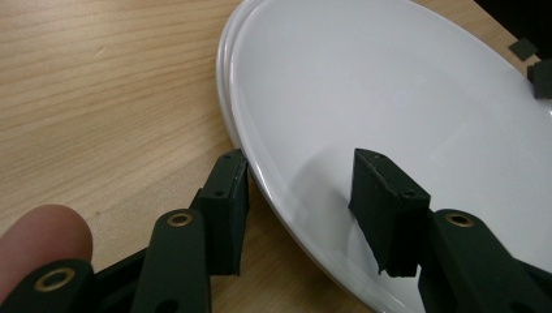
the spot at column 408, row 123 farther than the spot at column 24, row 164 by	64 millimeters.
the top plate @ column 391, row 84 camera depth	174 millimeters.
the spot at column 216, row 192 depth value	70 millimeters.
the spot at column 542, row 151 depth value	168 millimeters.
the spot at column 111, row 257 z-depth	96 millimeters.
the spot at column 4, row 108 z-depth	106 millimeters.
